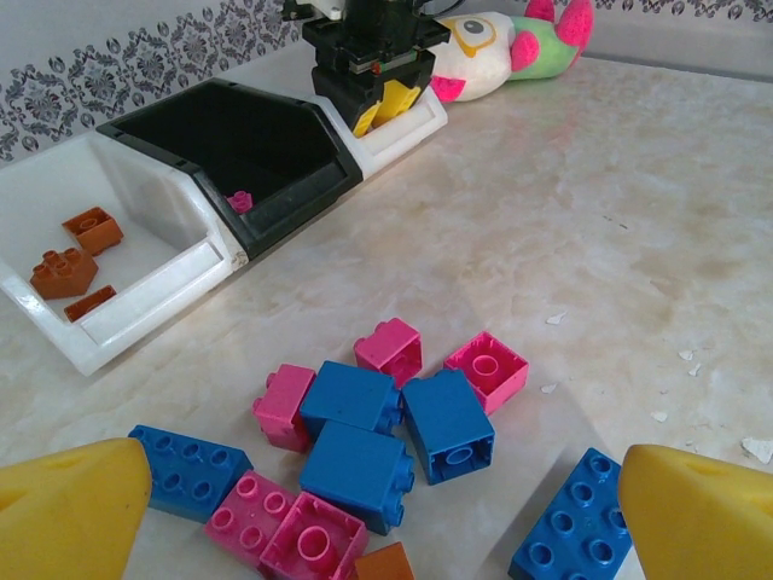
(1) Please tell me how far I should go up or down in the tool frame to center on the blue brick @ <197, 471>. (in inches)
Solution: down by 4 inches
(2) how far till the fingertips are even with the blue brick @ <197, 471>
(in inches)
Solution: 4 inches
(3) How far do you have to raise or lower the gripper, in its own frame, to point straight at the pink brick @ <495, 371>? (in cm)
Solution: down by 7 centimeters
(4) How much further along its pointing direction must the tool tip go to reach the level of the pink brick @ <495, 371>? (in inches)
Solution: 5 inches
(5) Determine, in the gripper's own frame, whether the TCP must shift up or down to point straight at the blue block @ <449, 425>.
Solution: down
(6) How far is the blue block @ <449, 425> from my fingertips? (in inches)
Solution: 5 inches
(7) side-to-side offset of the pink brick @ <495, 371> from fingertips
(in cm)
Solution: right by 6 centimeters
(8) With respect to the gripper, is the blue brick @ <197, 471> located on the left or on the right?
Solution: left
